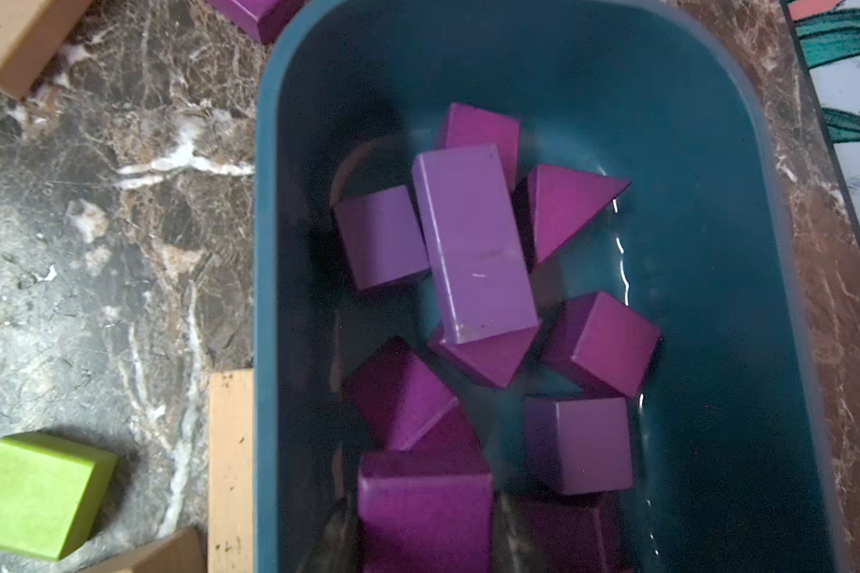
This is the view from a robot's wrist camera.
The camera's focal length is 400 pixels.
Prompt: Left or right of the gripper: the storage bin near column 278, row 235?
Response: Left

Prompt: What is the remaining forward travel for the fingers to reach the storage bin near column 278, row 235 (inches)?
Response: 1.4 in

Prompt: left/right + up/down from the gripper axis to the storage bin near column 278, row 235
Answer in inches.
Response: 1.4 in left, 2.1 in up

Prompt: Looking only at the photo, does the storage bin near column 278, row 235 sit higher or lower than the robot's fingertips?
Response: Higher

